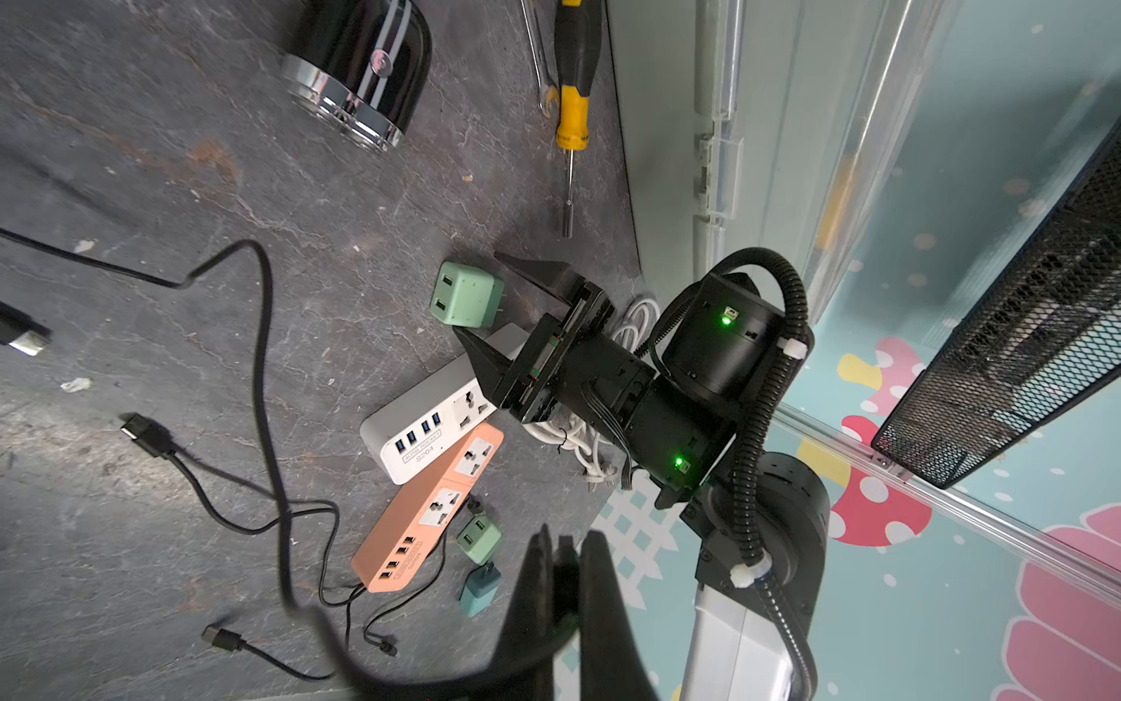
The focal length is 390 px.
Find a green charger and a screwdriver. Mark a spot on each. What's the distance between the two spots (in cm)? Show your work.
Green charger: at (469, 290), depth ~ 29.0 cm
Screwdriver: at (578, 25), depth ~ 27.0 cm
Gap in the image plane ~ 18.7 cm
Depth gap = 29.0 - 27.0 = 2.0 cm
Distance = sqrt(gap in the image plane**2 + depth gap**2) = sqrt(18.7**2 + 2.0**2) = 18.8 cm
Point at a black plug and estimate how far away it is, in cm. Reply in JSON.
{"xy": [142, 429], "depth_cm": 19.4}
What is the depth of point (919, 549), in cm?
70.9
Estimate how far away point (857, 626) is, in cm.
67.0
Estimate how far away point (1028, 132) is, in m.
0.359
